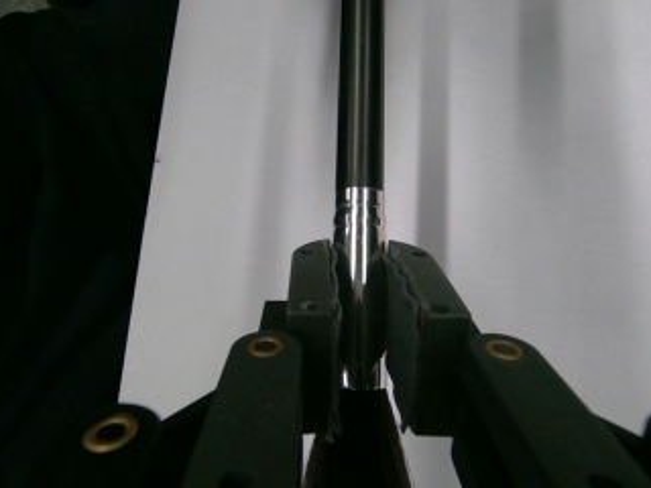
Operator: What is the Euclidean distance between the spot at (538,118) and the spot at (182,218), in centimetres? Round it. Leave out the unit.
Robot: 17
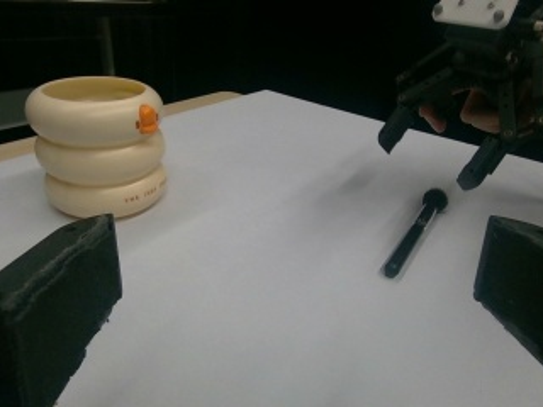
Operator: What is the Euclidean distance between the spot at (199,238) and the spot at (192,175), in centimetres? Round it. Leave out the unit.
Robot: 11
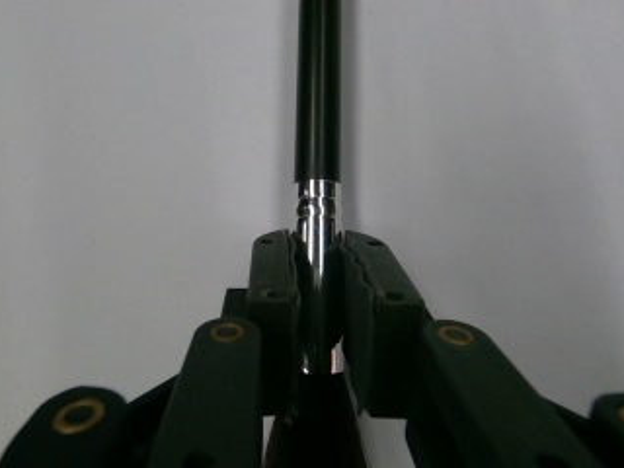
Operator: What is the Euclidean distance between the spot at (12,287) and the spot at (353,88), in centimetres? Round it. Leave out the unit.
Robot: 12
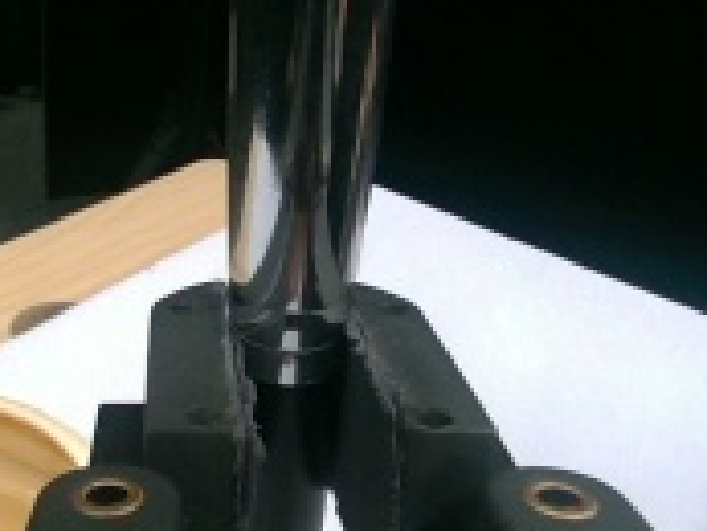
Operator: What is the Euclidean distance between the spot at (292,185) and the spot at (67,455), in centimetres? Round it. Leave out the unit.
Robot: 14
